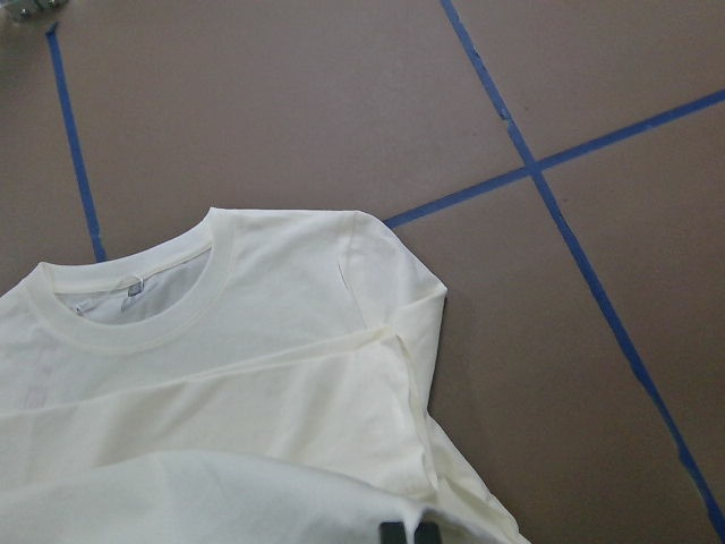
Q: Point (110, 415) — depth, in inches?
A: 17.0 inches
Q: In the actual world, point (148, 279) is how far from point (454, 154), in inches?
A: 11.7 inches
Q: How far off is point (148, 279) from whoever took this picture, in inches?
A: 18.4 inches
Q: How far is point (471, 231) from me, looking through this camera, in inches?
A: 17.9 inches
